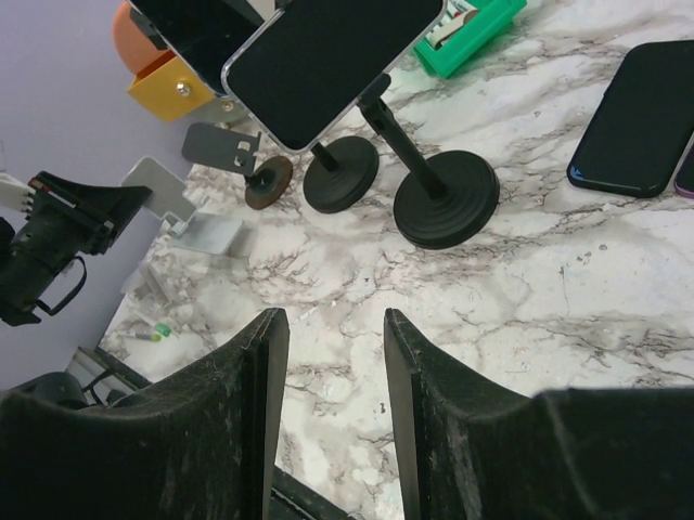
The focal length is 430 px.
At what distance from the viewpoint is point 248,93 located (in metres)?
0.274

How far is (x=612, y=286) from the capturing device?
323mm

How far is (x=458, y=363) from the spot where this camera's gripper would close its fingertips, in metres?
0.063

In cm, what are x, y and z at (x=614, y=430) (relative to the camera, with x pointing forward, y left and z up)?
(3.1, -2.0, -1.3)

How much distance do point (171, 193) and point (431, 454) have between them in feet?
1.916

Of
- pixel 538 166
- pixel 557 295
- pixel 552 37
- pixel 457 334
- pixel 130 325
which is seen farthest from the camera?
pixel 130 325

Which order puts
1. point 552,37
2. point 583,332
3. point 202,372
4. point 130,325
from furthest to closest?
1. point 130,325
2. point 552,37
3. point 583,332
4. point 202,372

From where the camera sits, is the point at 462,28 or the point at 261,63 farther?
the point at 462,28

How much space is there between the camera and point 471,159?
432 mm

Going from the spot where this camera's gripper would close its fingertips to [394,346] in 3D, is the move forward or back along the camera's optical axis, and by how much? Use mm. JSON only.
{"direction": "back", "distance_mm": 37}

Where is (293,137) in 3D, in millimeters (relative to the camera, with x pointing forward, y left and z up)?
(285, 38, 85)

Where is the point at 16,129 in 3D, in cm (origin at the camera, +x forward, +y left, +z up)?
(67.0, 53.3, 21.4)

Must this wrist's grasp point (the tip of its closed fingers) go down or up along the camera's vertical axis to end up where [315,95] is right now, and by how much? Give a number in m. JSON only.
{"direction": "up", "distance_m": 0.131}

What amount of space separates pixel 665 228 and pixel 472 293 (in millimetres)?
155

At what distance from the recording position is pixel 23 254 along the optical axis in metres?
0.428

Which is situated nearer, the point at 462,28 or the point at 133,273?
the point at 462,28

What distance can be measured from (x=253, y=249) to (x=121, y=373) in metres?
0.297

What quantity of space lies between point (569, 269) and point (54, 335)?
0.817m

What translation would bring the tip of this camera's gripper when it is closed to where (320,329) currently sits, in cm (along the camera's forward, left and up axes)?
(32.1, 2.7, -5.4)

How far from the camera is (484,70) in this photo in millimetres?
497

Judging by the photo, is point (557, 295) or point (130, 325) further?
point (130, 325)

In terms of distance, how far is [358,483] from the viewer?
370 millimetres

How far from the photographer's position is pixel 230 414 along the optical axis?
80 millimetres

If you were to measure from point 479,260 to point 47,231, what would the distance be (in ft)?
1.462

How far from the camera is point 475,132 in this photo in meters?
0.464

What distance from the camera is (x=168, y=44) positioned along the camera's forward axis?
1.064 feet

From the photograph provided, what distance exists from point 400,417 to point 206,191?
72.9cm
